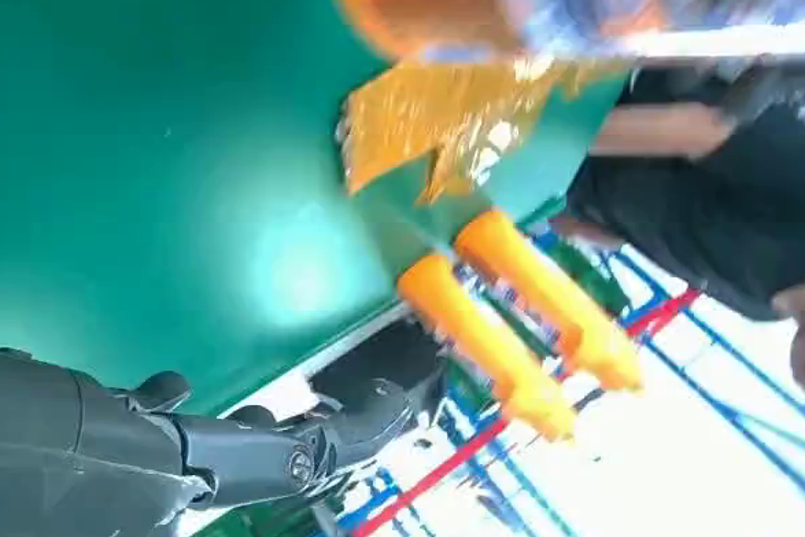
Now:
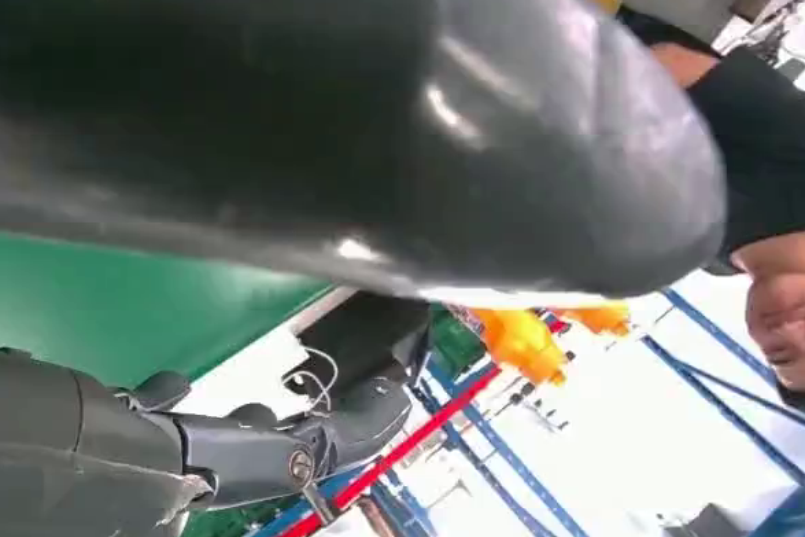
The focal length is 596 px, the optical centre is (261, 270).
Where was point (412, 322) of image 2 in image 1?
[424, 368]
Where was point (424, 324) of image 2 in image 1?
[437, 372]
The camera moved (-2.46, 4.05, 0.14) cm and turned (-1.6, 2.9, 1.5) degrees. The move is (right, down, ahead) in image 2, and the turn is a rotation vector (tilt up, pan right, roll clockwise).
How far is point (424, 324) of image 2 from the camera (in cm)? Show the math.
Same point in image 1: (437, 372)
Lens distortion: small
With the camera's turn undone = (437, 372) rotated by (1.6, -2.9, -1.5) degrees = (406, 350)
Parallax in y = 350 - 324 = 26 px
Pixels from centre = 350 - 270 = 80 px
Depth = (focal length · move down - pixels from centre · move ahead) / parallax = (596 · 4.05 - 80 · 0.14) / 26 = (2413.8 - 11.2) / 26 = 2402.6 / 26 = 92.4 cm
